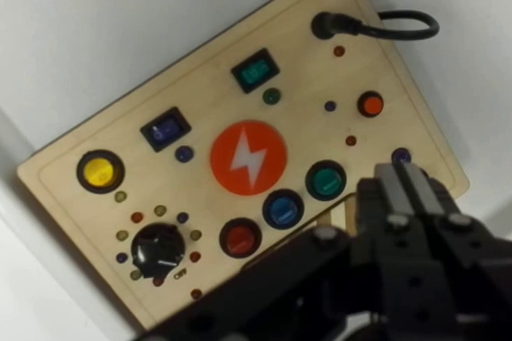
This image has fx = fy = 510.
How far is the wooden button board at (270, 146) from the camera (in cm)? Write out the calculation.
Real size ≈ 19.2 cm
Edges: (81, 250), (407, 72)
Size in the image = √((407 - 81)² + (250 - 72)²) = 371 px
Distance = focal length · real size / size in the image = 510 · 19.2 / 371 = 26.4 cm
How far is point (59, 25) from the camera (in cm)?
26.2
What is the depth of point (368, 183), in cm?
16.8
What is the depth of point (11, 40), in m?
0.26
